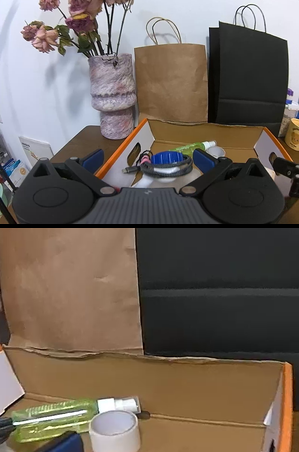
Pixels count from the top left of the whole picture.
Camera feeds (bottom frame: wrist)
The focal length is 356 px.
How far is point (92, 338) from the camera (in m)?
0.40
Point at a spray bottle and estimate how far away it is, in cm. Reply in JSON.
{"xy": [56, 417], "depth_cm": 31.7}
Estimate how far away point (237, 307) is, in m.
0.33
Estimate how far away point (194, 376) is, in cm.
32.9
